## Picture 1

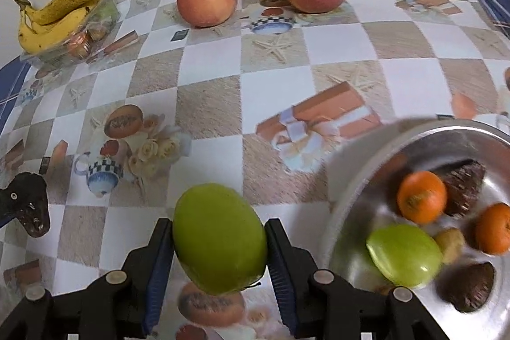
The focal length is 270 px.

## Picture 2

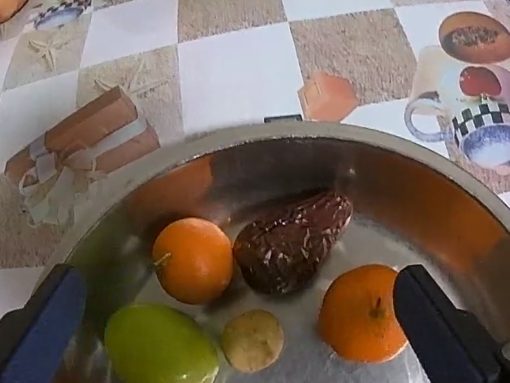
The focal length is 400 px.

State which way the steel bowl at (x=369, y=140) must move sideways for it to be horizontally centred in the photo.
Left.
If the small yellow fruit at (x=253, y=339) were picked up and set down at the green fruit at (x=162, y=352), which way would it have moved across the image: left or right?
Left.
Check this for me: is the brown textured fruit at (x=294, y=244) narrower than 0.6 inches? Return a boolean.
False
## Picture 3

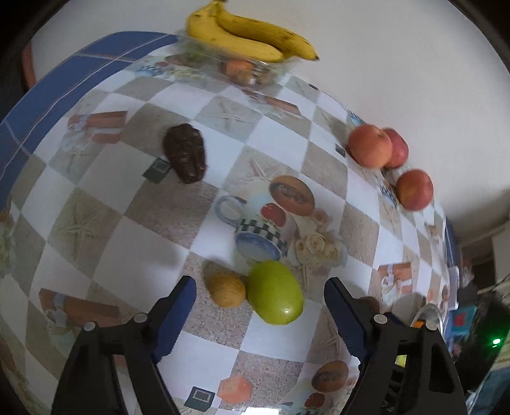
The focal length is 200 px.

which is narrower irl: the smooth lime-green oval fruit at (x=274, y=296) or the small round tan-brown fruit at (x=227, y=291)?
The small round tan-brown fruit.
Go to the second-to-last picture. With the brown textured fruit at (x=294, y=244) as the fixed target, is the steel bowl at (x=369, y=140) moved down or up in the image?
Down.
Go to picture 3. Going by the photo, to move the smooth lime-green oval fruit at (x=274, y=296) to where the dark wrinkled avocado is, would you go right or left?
Left.
